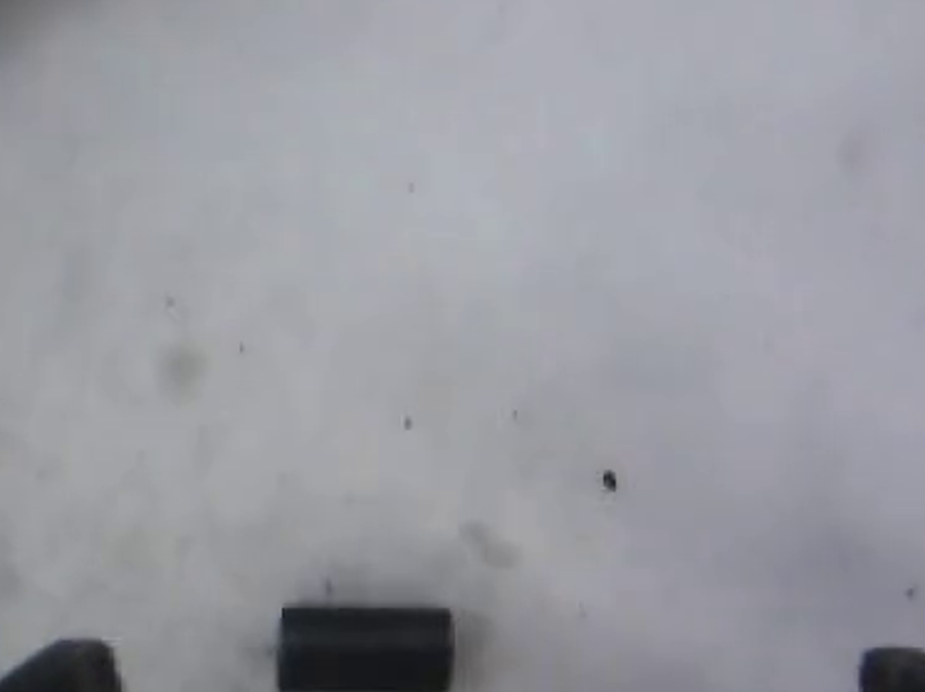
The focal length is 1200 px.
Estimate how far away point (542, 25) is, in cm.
25.7
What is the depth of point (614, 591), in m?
0.25
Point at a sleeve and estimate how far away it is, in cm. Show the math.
Pixel: (367, 648)
Endpoints: (278, 649), (453, 649)
Size in the image = 453 - 278 = 175 px
True size ≈ 3.3 cm
Depth = focal length × true size / size in the image = 1200 × 3.3 / 175 = 22.6 cm
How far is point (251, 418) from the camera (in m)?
0.24
